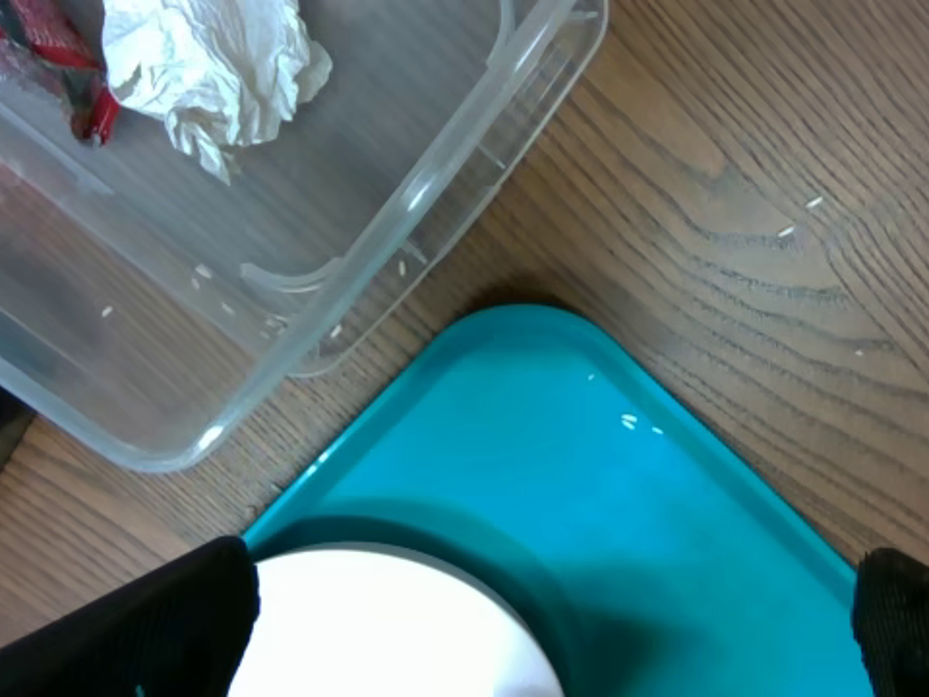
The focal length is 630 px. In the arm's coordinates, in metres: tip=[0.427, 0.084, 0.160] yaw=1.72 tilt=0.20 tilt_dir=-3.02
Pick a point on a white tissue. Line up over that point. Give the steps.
White tissue: at (217, 64)
Where the gripper would land: (556, 333)
Gap right in the picture ~ -0.102 m
Gap up in the picture ~ 0.091 m
Picture right, in the arm's axes = (cos(yaw), sin(yaw)) = (cos(1.72), sin(1.72)) = (-0.149, 0.989)
Picture up, in the arm's axes = (-sin(yaw), cos(yaw)) = (-0.989, -0.149)
Move = gap right * picture right + gap up * picture up = -0.102 * (-0.149, 0.989) + 0.091 * (-0.989, -0.149) = (-0.075, -0.114) m
New position = tip + move = (0.427, 0.084) + (-0.075, -0.114) = (0.352, -0.030) m
Length of the move = sqrt((-0.075)**2 + (-0.114)**2) = 0.136 m
Lined up to begin with (within 0.02 m)? 0.136 >= 0.02, so no
